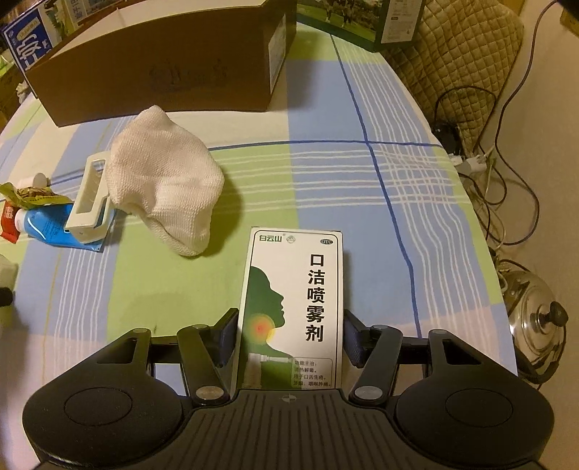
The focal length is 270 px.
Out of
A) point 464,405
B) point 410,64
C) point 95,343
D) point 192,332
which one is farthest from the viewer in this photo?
point 410,64

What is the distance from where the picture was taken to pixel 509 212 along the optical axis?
0.572 m

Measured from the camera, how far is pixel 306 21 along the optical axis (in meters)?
0.373

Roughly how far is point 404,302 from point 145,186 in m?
0.189

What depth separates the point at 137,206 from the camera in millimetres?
147

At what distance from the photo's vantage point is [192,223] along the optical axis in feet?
0.542

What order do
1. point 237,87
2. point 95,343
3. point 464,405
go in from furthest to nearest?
1. point 237,87
2. point 95,343
3. point 464,405

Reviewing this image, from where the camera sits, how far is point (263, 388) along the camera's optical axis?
10.9 cm

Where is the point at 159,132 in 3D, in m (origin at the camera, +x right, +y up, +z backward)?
(-0.090, 0.082, -0.160)

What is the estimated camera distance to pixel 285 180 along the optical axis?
0.723 ft

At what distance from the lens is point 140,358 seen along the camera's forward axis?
6.7 cm

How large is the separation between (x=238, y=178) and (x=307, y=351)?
0.516 feet

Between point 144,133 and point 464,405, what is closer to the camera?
point 464,405

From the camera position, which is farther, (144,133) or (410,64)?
(410,64)

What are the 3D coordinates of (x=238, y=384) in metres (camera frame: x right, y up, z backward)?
(-0.023, -0.060, -0.110)

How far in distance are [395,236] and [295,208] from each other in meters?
0.081

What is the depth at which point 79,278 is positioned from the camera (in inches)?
7.10

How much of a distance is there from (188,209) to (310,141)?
0.138 m

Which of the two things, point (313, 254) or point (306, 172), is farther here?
point (306, 172)

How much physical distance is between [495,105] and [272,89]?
2.328 feet

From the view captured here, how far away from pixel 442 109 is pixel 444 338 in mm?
746

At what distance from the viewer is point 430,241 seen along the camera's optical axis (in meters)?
0.197

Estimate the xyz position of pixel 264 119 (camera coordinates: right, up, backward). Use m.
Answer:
(-0.025, 0.134, -0.253)
